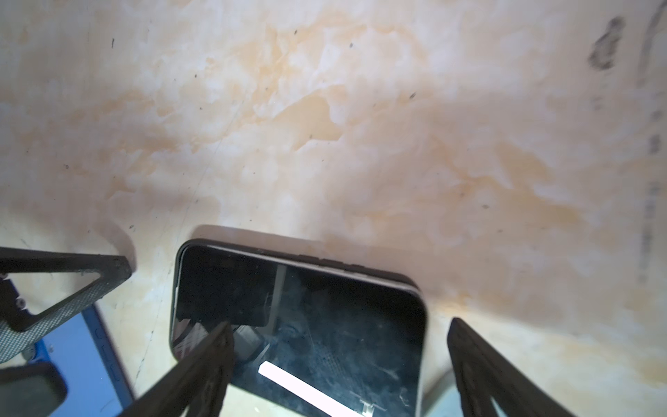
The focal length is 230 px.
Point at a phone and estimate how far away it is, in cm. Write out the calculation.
Position in the image: (327, 320)
Opposite edges: (172, 314), (422, 354)
Apparent span = sqrt((422 - 172)^2 + (354 - 314)^2) = 253 px
True span ≈ 15.5 cm
Depth = focal length * true span / apparent span = 230 * 15.5 / 253 = 14.1 cm
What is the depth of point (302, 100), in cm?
13.8
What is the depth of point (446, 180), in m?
0.121
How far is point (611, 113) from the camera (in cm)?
10.5
